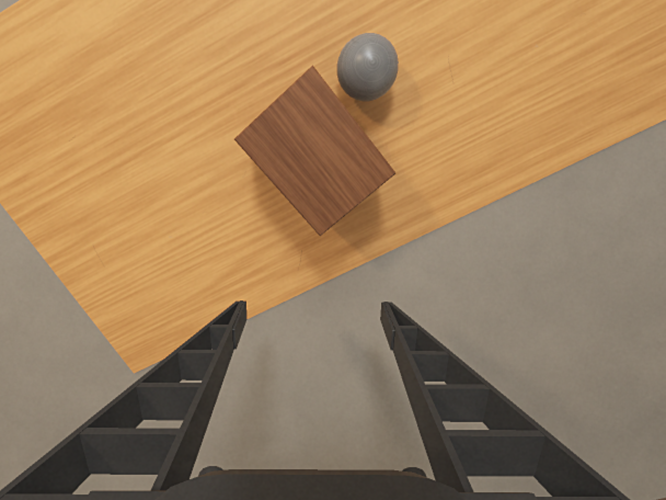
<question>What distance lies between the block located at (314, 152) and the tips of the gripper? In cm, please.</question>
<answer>The gap from the gripper tips to the block located at (314, 152) is around 7.1 cm.</answer>
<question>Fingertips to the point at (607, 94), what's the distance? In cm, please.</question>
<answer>The separation between the fingertips and the point at (607, 94) measures 20.7 cm.</answer>
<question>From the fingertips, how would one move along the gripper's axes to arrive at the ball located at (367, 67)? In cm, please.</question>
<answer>Using the gripper's own axes, the move from the fingertips to the ball located at (367, 67) is 2.5 cm to the right, 10.5 cm up and 4.1 cm forward.</answer>
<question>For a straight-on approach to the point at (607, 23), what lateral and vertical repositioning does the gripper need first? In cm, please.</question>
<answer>You point straight at the point at (607, 23) after moving 15.9 cm to the right and 13.2 cm up.</answer>
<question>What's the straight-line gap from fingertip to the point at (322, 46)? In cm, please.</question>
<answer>The point at (322, 46) lies roughly 14.0 cm from the fingertips.</answer>
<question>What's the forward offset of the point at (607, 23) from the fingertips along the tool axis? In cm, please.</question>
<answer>Along the tool axis, the point at (607, 23) sits beyond the tool tip by 7.6 cm.</answer>
